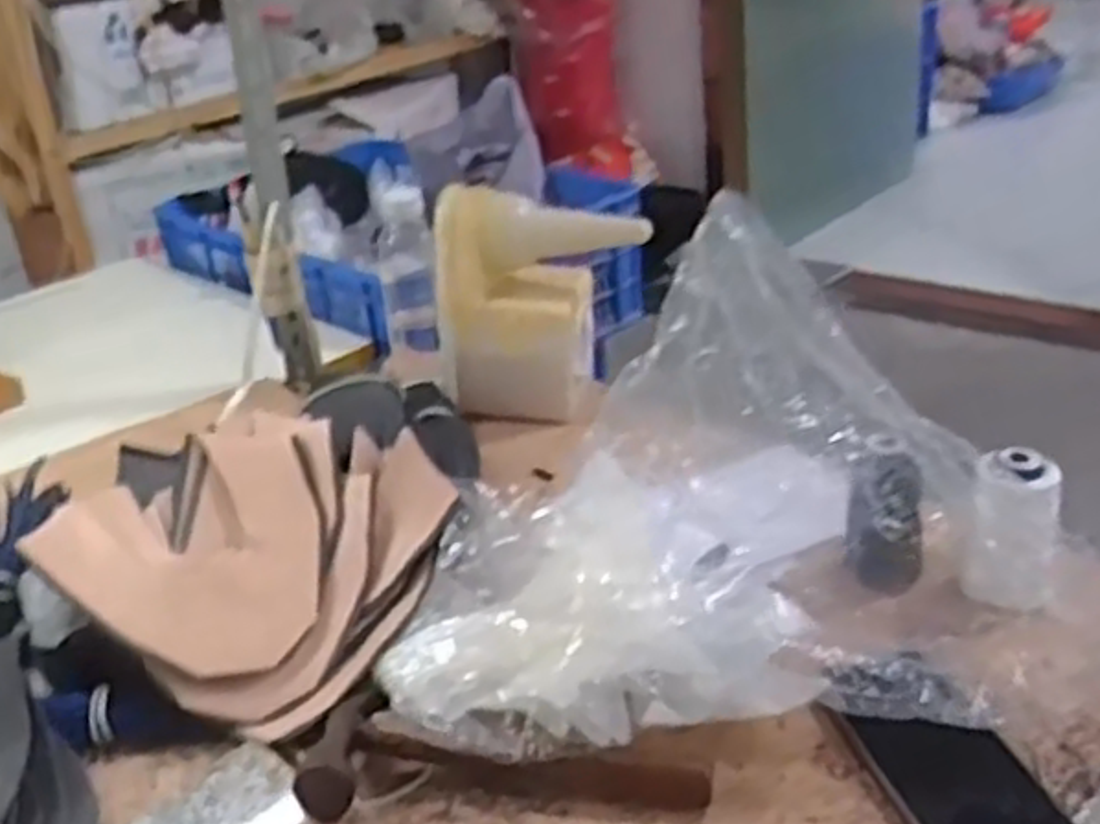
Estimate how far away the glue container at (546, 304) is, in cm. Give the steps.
Edge pixels: (523, 196), (525, 421)
Real size ~ 20.1 cm
Apparent size = sqrt((525 - 523)**2 + (421 - 196)**2) = 225 px
Focal length ~ 1110 px
Distance = focal length * real size / apparent size = 1110 * 20.1 / 225 = 99.2 cm
